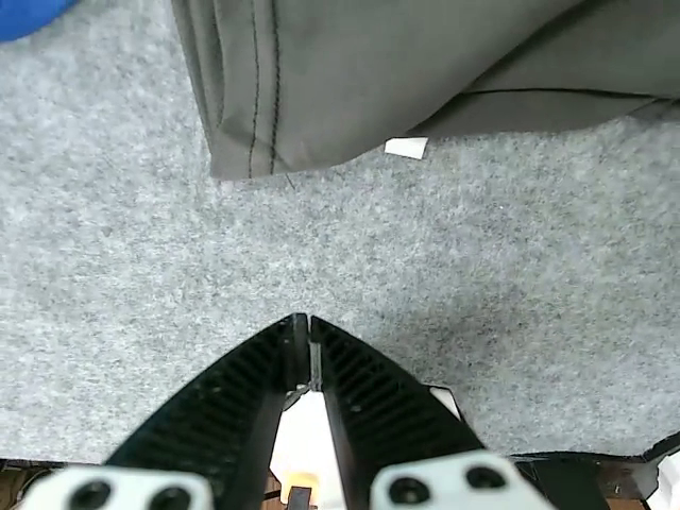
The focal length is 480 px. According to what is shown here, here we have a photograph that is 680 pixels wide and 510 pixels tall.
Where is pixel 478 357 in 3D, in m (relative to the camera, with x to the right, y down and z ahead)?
(0.074, 0.053, 0.235)

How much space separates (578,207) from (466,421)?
130 mm

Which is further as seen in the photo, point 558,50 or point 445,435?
point 558,50

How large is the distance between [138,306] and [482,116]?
16.1cm

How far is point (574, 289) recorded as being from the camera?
0.708ft

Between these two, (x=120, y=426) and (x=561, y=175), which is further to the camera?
(x=120, y=426)

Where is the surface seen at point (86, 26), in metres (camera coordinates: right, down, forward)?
(-0.076, -0.071, 0.154)

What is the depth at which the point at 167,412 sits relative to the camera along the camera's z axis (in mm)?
92

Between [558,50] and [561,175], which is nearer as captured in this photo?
[558,50]

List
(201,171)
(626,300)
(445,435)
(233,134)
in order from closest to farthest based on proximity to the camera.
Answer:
(445,435) < (233,134) < (201,171) < (626,300)

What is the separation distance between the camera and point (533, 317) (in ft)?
0.732

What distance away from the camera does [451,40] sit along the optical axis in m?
0.138

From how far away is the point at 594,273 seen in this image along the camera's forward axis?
0.212 meters

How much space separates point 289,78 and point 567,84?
0.286 ft

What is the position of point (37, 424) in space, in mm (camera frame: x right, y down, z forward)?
(-152, 92, 254)

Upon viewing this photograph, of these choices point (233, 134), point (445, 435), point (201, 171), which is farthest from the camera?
point (201, 171)

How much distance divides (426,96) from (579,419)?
0.210 meters

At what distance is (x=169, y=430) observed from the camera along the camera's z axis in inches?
3.43

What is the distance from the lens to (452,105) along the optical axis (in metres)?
0.160

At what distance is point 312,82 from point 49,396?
0.206 m

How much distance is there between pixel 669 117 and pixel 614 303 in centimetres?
8.5

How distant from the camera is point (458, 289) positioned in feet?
0.701

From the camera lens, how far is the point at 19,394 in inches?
9.48
